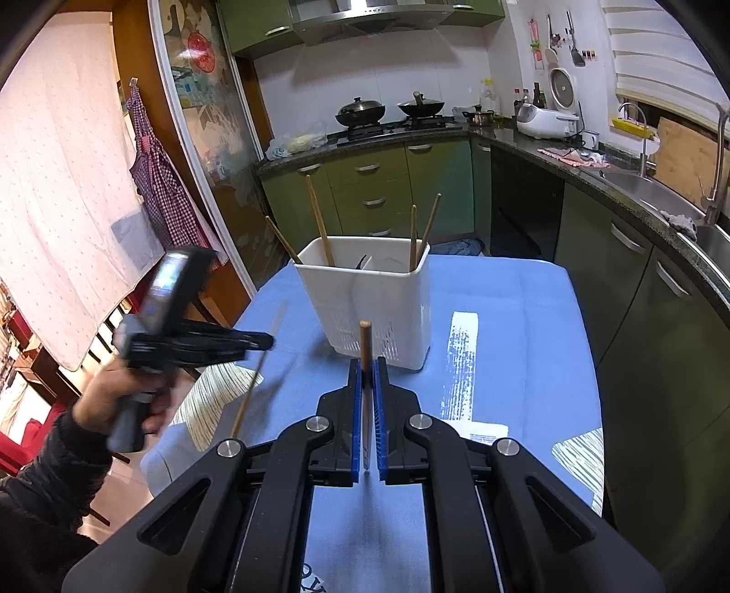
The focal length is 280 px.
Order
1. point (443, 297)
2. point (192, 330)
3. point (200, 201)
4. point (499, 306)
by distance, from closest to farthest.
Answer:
point (192, 330) < point (499, 306) < point (443, 297) < point (200, 201)

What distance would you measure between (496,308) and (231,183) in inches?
52.42

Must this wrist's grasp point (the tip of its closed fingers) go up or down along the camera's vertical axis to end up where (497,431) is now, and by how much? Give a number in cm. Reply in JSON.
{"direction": "down", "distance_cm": 10.6}

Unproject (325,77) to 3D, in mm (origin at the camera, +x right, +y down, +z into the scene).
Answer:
(-256, -1562, 1490)

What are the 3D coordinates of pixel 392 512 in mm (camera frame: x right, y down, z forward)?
(29, 209, 218)

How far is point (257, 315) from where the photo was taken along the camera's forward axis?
508mm

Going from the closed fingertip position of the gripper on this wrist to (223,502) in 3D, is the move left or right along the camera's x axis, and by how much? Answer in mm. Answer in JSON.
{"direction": "left", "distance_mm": 33}

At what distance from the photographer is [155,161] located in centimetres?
82.3

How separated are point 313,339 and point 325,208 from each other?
1.368 meters

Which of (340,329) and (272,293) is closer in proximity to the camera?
(340,329)

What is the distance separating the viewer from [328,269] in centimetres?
27.7

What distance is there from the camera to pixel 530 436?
0.789 feet

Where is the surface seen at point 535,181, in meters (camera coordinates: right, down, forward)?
(0.645, -0.446, 0.837)

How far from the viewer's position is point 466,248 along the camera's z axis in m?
1.747

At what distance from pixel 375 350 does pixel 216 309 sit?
4.650 feet

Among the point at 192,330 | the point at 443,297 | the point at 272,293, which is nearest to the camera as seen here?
the point at 192,330

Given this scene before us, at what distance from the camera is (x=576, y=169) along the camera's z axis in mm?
618

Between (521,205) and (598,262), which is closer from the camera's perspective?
(598,262)

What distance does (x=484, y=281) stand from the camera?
0.447 meters

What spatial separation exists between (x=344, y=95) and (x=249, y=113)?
670 millimetres

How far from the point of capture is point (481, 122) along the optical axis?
1.389 meters

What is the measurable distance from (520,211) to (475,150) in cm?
53.6

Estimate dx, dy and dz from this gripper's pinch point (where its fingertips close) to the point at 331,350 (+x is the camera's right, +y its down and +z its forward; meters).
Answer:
(-0.047, 0.035, 0.274)

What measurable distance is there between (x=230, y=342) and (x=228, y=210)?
1.176m

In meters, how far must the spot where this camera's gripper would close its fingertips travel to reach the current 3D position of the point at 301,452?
0.065

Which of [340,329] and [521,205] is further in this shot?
[521,205]

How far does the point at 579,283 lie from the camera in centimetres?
71.1
